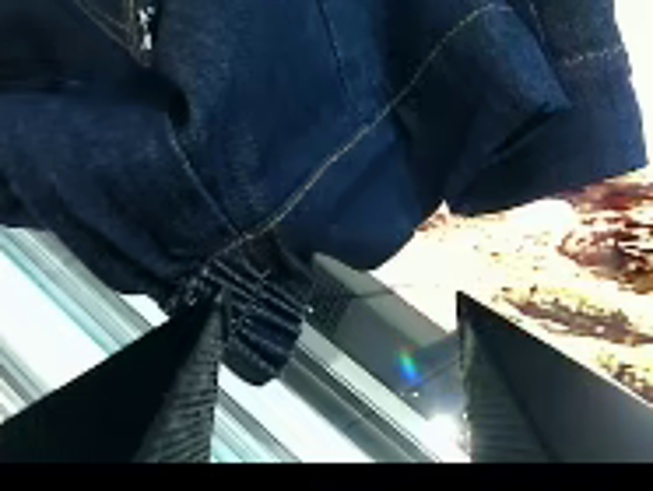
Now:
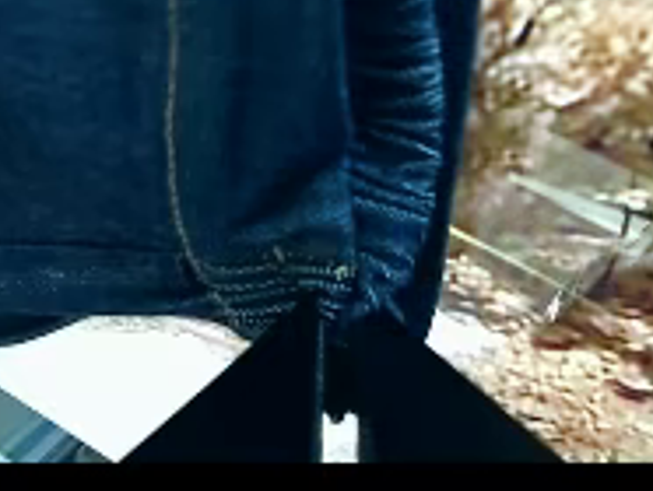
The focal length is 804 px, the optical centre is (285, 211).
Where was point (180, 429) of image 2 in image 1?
on the gripper
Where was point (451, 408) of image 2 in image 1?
on the gripper
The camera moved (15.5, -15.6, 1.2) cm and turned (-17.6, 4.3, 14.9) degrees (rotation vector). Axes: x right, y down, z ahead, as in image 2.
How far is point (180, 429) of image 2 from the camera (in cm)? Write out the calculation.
Match in image 1: it moves with the camera, so can't triangulate
Depth ≈ 11.0 cm
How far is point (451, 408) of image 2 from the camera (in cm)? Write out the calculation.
Match in image 1: it moves with the camera, so can't triangulate
Depth ≈ 11.9 cm
